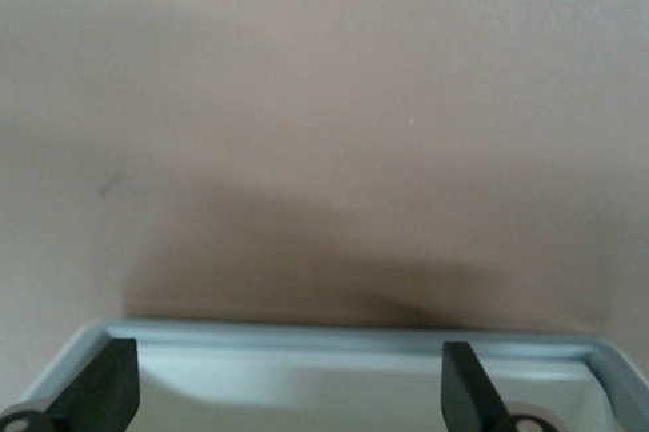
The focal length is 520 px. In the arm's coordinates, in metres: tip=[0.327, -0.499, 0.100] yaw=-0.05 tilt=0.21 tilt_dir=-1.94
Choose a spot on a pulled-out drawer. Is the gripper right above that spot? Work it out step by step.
Pulled-out drawer: at (357, 346)
Spot straight below the gripper: (316, 235)
Error right in the image ~ 0.022 m
Error up in the image ~ -0.057 m
Image right, in the arm's axes = (cos(yaw), sin(yaw)) = (cos(-0.05), sin(-0.05)) = (0.999, -0.050)
Image up, in the arm's axes = (-sin(yaw), cos(yaw)) = (0.050, 0.999)
Move = error right * image right + error up * image up = 0.022 * (0.999, -0.050) + (-0.057) * (0.050, 0.999) = (0.019, -0.058) m
Goal = tip + move = (0.327, -0.499) + (0.019, -0.058) = (0.346, -0.557) m
Distance to move = sqrt(0.019**2 + (-0.058)**2) = 0.061 m
Lined up (within 0.02 m)? 0.061 >= 0.02, so no
